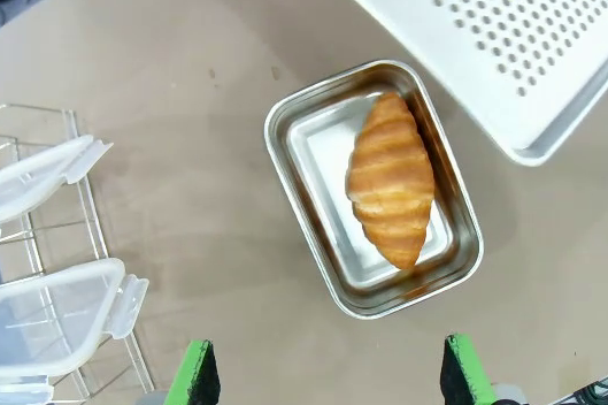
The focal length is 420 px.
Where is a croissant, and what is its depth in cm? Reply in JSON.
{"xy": [391, 175], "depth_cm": 31.8}
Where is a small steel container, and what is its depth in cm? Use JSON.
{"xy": [314, 124], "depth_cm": 35.5}
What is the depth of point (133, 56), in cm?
35.2
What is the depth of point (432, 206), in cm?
35.8
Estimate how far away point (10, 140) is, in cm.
36.3
